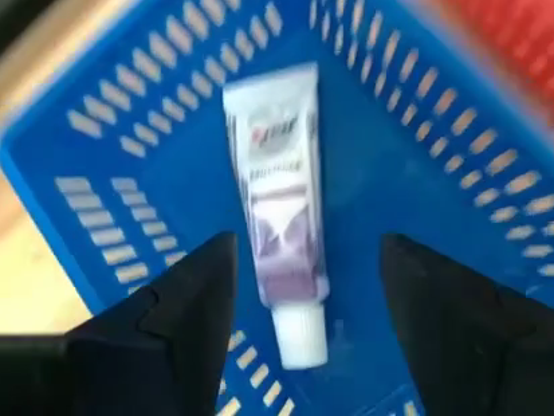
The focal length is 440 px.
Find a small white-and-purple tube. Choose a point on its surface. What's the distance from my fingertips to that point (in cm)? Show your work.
Where the fingertips would meet: at (312, 254), depth: about 11.0 cm
Small white-and-purple tube: at (279, 214), depth: about 13.6 cm
Forward = object depth - fingertip depth = 13.6 - 11.0 = 2.6 cm
Right of the fingertips: about -0.8 cm
Down from the fingertips: about -0.8 cm
Straight-line distance = sqrt(forward^2 + right^2 + down^2) = sqrt(2.6^2 + (-0.8)^2 + (-0.8)^2) = 2.8 cm
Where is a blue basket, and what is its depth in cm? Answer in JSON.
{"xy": [470, 214], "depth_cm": 14.3}
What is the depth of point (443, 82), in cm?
10.8
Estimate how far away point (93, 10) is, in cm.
18.8
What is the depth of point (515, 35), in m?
0.143
